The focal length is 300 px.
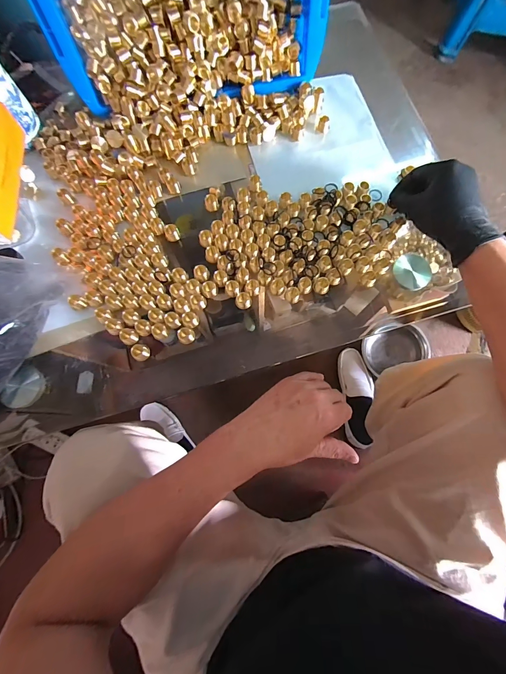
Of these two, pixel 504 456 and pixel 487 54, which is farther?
pixel 487 54

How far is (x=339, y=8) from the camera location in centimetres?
54.2

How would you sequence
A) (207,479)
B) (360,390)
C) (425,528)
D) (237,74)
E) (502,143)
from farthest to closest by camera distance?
(502,143) > (360,390) > (237,74) > (425,528) > (207,479)

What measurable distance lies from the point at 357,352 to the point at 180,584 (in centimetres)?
66.8

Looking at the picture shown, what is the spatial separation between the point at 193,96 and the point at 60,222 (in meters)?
0.27

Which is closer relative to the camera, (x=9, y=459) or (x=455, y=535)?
(x=455, y=535)

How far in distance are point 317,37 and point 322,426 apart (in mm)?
528

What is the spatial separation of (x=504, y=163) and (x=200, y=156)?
3.831 feet

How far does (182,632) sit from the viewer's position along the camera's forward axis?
34.2 centimetres

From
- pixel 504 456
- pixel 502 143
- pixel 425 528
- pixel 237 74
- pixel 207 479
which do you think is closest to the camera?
pixel 207 479

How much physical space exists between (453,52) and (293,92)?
114.7 cm

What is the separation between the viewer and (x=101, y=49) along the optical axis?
16.25 inches

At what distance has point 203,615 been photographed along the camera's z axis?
0.36 m

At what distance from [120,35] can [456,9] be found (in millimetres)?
1459

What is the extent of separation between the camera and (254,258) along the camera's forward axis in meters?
0.41

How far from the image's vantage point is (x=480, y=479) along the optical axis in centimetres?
34.5

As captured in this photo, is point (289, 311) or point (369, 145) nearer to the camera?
point (369, 145)

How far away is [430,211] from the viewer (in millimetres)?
360

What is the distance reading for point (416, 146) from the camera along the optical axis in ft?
1.53

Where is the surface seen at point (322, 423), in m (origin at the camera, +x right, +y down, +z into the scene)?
(0.074, 0.090, 0.311)

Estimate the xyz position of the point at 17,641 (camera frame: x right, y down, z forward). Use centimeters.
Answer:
(-19.0, 24.6, 24.9)

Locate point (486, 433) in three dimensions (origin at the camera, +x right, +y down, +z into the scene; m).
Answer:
(0.273, 0.113, 0.342)

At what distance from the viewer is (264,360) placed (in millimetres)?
885
